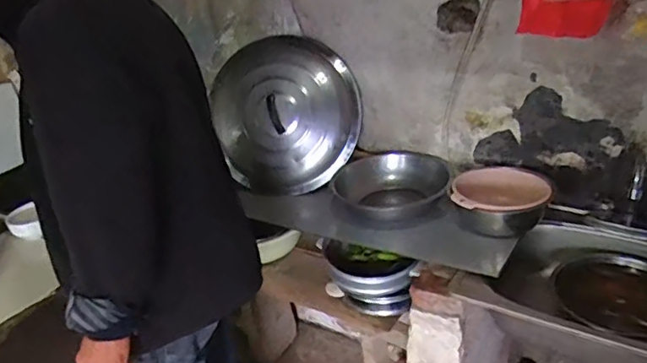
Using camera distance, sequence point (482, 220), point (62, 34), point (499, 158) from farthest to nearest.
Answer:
point (499, 158), point (482, 220), point (62, 34)

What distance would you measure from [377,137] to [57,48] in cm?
92.6

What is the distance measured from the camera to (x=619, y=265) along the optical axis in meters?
1.16

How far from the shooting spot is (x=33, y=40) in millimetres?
776

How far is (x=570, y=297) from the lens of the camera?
104.8cm

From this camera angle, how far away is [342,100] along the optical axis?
58.09 inches

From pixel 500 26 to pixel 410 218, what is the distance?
474 mm

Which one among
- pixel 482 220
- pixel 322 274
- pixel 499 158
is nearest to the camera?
pixel 482 220

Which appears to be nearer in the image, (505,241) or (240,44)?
(505,241)

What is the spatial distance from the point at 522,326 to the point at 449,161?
50.6 centimetres

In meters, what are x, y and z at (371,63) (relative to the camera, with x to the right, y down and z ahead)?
(0.124, -0.305, 1.424)

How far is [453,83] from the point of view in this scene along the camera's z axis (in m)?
1.32

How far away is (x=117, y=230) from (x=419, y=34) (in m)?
0.88

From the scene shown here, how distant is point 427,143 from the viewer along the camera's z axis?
4.722ft

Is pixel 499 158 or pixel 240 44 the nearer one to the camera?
pixel 499 158

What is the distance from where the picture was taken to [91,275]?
0.86 metres

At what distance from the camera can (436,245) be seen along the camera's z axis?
122.1 cm

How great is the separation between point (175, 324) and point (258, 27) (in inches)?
35.52

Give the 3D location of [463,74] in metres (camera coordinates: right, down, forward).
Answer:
(0.331, -0.253, 1.301)

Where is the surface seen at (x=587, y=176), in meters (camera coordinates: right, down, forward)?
(0.590, -0.012, 1.229)

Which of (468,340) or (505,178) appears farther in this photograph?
(505,178)

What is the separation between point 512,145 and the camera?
1306 mm

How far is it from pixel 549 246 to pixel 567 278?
15.4 centimetres
